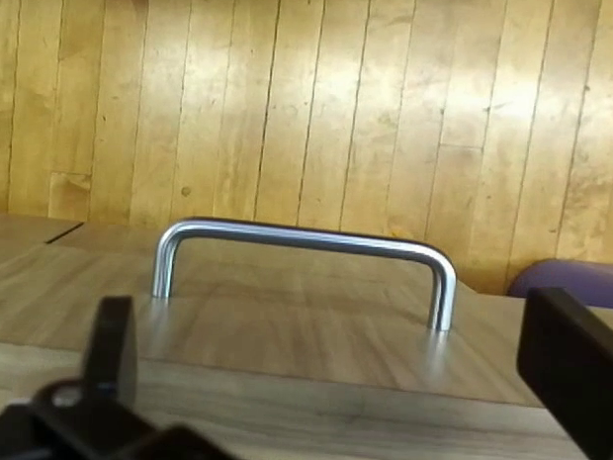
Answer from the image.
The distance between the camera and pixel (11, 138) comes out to 956 millimetres.
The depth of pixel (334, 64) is 984 millimetres.
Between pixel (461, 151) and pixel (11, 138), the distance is 614 millimetres.
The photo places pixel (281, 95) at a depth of 983 millimetres.
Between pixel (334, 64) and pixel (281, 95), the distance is 81 millimetres.
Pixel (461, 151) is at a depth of 1013 millimetres.
